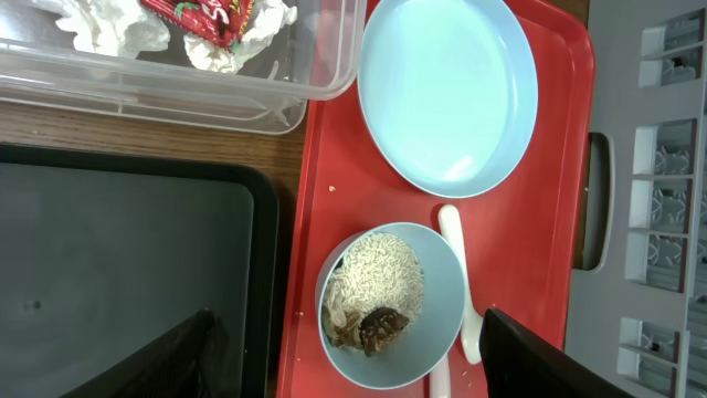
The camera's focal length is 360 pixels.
Prompt: Looking at this frame, should the TCP go left to align with the black tray at pixel x=144, y=220?
(a) No
(b) Yes
Response: b

Prompt: Specify the displacement of the fingertips to the plate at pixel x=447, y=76, resolved along the gripper's left-right, up-down and forward-back axes.
(a) left: 0.082 meters, then up: 0.031 meters, then forward: 0.261 meters
(b) right: 0.082 meters, then up: 0.031 meters, then forward: 0.261 meters
(c) left: 0.082 meters, then down: 0.031 meters, then forward: 0.261 meters
(d) right: 0.082 meters, then down: 0.031 meters, then forward: 0.261 meters
Response: b

Prompt: In the direction the fingers point, how far is the red tray at pixel x=519, y=220 ahead of the jaws?
(a) 0.509 meters
(b) 0.243 meters
Response: b

Prompt: How far do I shift left or right to line up with the red tray at pixel x=519, y=220?
(a) right: 0.166 meters
(b) left: 0.166 meters
Response: a

Prompt: If the hand keeps moving straight where it points, how far until the fingertips are level with the black tray at pixel x=144, y=220?
(a) 0.242 meters
(b) 0.127 meters
(c) 0.869 meters
(d) 0.458 meters
Response: b

